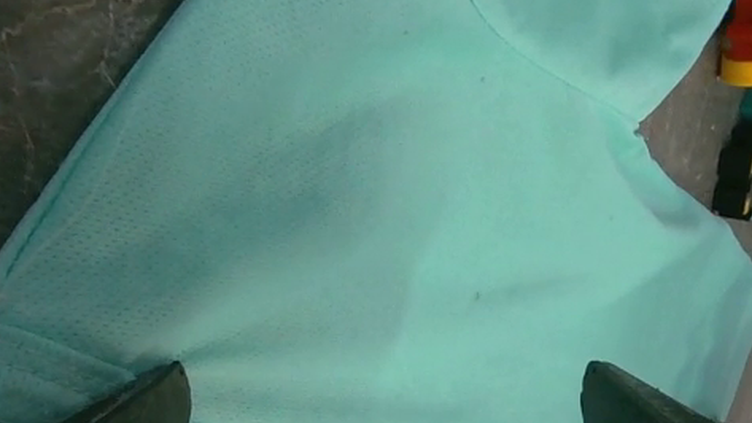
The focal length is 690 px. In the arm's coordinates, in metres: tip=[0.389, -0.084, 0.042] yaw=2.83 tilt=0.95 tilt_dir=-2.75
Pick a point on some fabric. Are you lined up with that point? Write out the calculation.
Fabric: pixel (363, 217)
Spot straight below the gripper: (290, 343)
Error right in the picture: about 0.025 m
Error up in the picture: about 0.028 m
Picture right, in the arm's axes = (cos(yaw), sin(yaw)) = (cos(2.83), sin(2.83)) = (-0.952, 0.307)
Picture up, in the arm's axes = (-sin(yaw), cos(yaw)) = (-0.307, -0.952)
Move = error right * picture right + error up * picture up = 0.025 * (-0.952, 0.307) + 0.028 * (-0.307, -0.952) = (-0.032, -0.019) m
Goal = tip + move = (0.389, -0.084) + (-0.032, -0.019) = (0.357, -0.103) m
Length of the move = sqrt((-0.032)^2 + (-0.019)^2) = 0.037 m
Lined up (within 0.02 m)? 0.037 >= 0.02, so no
